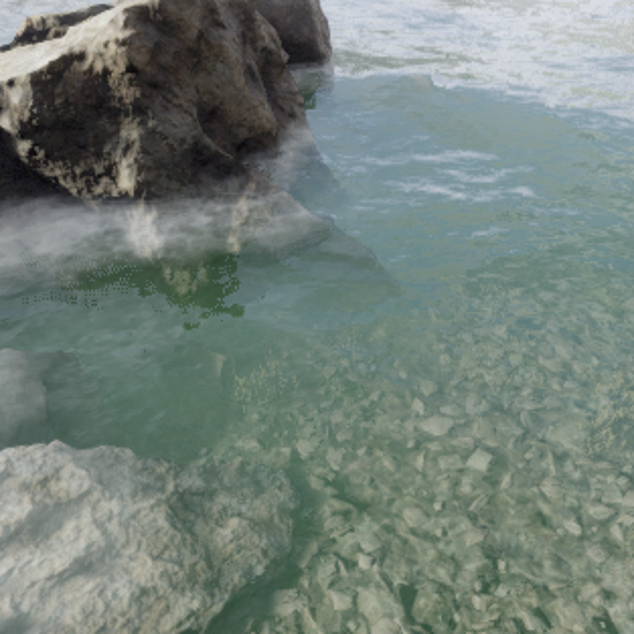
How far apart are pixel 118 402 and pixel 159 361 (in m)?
0.46

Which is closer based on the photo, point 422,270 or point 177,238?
point 177,238

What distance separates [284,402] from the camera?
17.1ft

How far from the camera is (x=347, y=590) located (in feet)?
12.5

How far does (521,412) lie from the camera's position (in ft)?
15.5

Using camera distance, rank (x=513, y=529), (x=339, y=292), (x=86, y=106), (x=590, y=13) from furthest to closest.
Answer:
(x=590, y=13)
(x=339, y=292)
(x=86, y=106)
(x=513, y=529)

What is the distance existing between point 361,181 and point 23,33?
374 cm

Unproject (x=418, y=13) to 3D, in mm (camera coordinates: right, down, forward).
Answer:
(2436, -7035, 14933)

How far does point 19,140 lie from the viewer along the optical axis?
15.9 feet

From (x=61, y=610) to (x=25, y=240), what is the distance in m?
2.79

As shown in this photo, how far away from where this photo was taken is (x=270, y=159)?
5810mm

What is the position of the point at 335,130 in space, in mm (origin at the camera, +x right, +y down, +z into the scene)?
(320, -2550, 9020)

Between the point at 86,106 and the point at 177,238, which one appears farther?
the point at 177,238

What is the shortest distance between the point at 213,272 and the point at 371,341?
1.44 meters

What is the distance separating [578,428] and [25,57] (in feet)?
15.7

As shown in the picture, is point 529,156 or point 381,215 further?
point 529,156

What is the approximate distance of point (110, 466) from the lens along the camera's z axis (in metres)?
4.06

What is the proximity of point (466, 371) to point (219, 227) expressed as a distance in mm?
2293

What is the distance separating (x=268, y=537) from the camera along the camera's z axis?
399 centimetres

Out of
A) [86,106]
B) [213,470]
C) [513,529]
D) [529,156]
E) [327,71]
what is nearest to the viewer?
[513,529]

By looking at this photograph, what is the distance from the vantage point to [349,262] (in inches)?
237

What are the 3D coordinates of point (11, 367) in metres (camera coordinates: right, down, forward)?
(-1.89, 0.33, 4.56)

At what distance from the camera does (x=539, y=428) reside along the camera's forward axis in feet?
15.0
